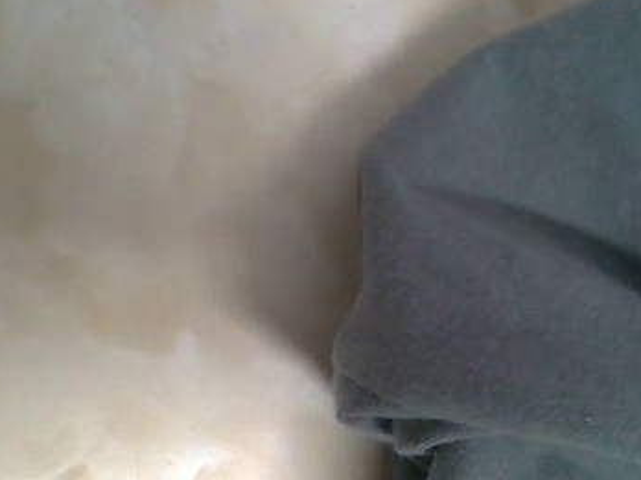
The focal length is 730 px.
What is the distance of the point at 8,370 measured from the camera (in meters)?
0.12

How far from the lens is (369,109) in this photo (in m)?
0.16

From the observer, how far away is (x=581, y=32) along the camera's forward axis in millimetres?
160

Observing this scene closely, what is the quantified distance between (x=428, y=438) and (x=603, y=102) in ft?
0.27

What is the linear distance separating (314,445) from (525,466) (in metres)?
0.04

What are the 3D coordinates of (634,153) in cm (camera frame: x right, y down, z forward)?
(6.9, -1.9, 16.0)

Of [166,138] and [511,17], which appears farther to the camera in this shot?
[511,17]

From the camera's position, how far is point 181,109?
138 mm

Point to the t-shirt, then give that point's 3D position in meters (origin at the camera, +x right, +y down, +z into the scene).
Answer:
(625,238), at (0.067, 0.000, 0.158)

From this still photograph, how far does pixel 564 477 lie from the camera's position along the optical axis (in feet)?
0.47

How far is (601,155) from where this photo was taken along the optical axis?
15.8 centimetres

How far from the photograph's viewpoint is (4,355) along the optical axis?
0.12 meters

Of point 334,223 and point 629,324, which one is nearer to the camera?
point 629,324

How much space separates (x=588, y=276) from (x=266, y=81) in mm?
74

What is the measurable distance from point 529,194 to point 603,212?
1.8 cm

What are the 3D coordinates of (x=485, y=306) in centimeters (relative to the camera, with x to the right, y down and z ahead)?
(3.0, 1.2, 13.1)

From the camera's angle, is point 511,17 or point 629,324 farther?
point 511,17

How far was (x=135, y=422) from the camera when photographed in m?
0.14
